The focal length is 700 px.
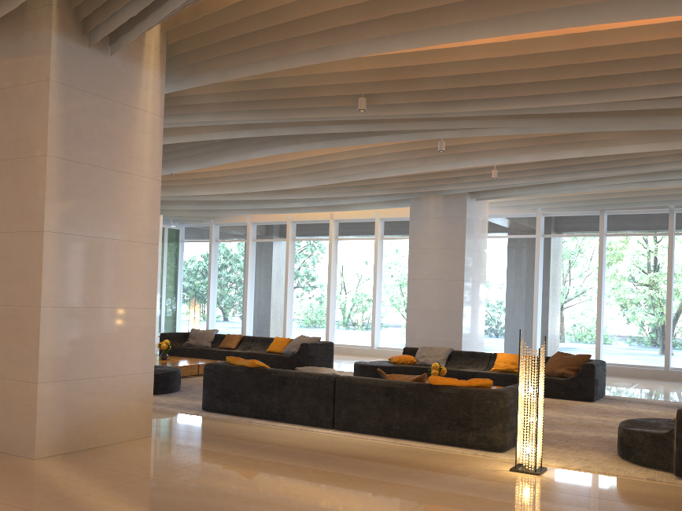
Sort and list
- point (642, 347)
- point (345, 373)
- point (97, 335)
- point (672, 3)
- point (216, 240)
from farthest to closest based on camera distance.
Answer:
point (216, 240) → point (642, 347) → point (345, 373) → point (97, 335) → point (672, 3)

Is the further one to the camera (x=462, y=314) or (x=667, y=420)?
(x=462, y=314)

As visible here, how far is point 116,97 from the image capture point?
6.54 meters

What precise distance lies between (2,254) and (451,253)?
30.3ft

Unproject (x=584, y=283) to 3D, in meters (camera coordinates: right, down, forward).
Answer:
(5.32, 0.61, 15.00)

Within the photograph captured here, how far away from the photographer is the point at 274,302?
765 inches

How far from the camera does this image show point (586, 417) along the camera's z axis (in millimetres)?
8625

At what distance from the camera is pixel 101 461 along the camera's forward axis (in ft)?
18.9

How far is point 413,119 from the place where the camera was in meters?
8.52

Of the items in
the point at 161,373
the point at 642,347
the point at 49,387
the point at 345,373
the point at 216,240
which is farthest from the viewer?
the point at 216,240

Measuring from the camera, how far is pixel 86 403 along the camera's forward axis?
620cm

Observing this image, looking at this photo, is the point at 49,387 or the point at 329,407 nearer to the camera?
the point at 49,387

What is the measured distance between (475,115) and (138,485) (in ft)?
17.0

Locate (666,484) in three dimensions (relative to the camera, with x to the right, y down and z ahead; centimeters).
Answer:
(261, 184, 538)

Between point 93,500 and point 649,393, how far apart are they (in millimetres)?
9639

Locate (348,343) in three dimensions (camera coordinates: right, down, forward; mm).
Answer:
(204, 2282, 18058)

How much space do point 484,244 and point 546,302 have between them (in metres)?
2.19

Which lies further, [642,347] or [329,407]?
[642,347]

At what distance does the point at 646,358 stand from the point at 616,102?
8567mm

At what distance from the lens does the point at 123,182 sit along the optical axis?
659 centimetres

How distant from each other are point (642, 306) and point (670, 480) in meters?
9.64

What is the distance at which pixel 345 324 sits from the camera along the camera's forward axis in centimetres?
1814

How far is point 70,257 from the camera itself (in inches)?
240
